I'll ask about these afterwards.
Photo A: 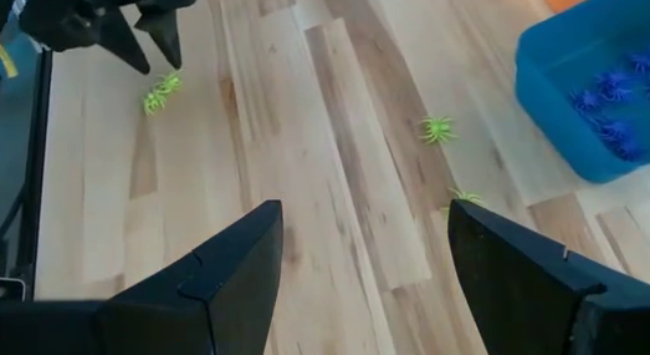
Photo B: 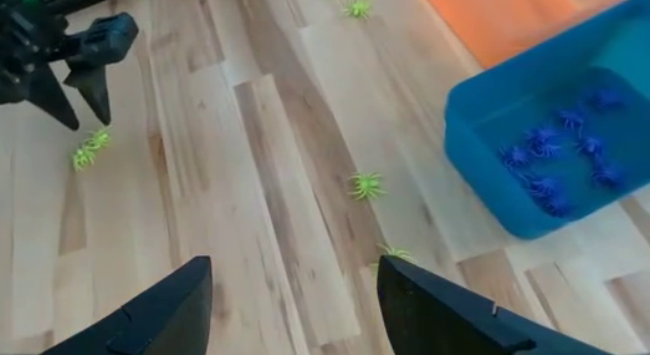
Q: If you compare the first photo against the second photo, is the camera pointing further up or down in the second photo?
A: up
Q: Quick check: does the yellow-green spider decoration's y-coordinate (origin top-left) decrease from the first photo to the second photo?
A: no
